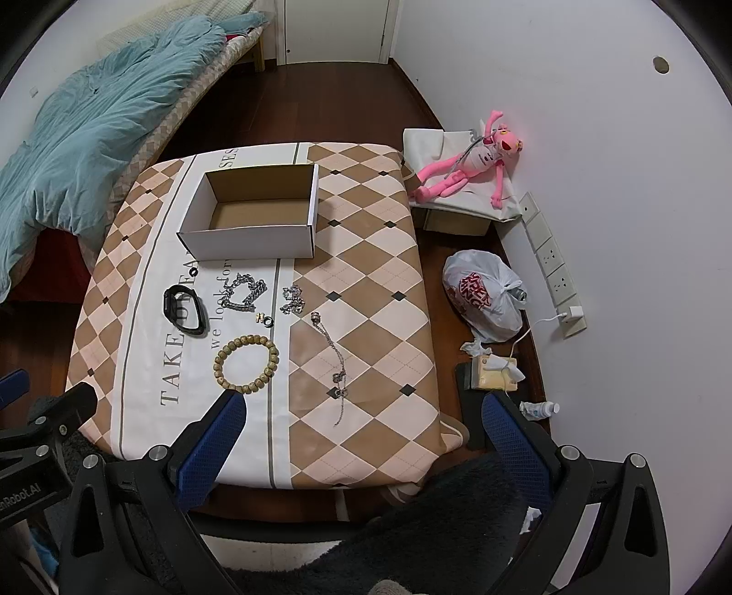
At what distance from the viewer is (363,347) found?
33.3 cm

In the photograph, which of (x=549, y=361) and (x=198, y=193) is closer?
(x=198, y=193)

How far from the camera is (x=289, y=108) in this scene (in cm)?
126.5

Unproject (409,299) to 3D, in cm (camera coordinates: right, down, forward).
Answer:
(5.9, -1.6, 36.2)

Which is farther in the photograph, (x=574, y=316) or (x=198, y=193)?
(x=574, y=316)

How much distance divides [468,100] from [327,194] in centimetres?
96.1

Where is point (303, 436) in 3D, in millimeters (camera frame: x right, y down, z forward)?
(-67, 139, 287)

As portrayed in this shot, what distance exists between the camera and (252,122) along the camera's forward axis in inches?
46.82

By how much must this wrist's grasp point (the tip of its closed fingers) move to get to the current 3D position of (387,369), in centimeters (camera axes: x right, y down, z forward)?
(2.7, 3.2, 19.5)

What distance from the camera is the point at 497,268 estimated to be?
0.75 meters

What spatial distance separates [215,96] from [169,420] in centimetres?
209.4

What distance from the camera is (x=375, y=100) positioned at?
54.02 inches

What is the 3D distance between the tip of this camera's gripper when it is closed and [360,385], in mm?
192

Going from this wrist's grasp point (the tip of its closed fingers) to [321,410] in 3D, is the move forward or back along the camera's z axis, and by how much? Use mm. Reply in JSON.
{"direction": "forward", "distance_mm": 171}

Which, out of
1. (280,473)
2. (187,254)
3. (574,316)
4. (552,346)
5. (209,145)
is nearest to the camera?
(280,473)

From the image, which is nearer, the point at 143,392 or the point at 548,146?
the point at 143,392

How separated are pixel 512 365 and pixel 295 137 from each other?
1.30 m

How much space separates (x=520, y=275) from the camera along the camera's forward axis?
2.645 ft

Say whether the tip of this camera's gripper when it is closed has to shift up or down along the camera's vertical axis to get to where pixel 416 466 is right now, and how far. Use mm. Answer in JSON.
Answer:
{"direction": "down", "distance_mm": 141}

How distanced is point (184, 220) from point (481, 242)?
3.107ft

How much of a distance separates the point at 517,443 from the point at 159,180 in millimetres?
656

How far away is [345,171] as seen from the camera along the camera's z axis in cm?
44.9

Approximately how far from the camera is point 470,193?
815mm

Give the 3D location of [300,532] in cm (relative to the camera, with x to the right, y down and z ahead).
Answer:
(-8.0, 27.8, 26.9)

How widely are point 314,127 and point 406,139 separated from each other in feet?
1.89

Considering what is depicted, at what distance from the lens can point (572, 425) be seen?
22.29 inches

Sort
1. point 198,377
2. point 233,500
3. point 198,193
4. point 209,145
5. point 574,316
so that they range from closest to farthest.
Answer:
point 198,377 < point 198,193 < point 574,316 < point 233,500 < point 209,145
